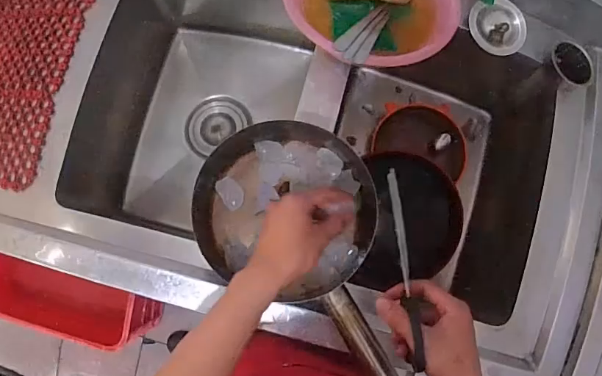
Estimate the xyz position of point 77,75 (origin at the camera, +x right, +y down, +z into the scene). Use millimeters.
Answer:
(-314, -180, 589)

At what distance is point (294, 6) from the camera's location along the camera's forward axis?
52.8 cm

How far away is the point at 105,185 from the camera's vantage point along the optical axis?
742 millimetres

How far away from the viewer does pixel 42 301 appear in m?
1.071

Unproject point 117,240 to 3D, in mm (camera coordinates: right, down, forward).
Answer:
(-239, 61, 557)

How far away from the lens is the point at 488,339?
56.2cm

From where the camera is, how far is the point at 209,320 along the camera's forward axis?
0.371 meters

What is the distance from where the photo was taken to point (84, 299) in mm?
1068

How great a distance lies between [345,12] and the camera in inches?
23.23

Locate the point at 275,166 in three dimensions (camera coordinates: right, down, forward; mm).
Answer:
(-32, -28, 568)

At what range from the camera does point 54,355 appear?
4.416 ft

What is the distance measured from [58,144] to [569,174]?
0.729 metres

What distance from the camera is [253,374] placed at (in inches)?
16.92
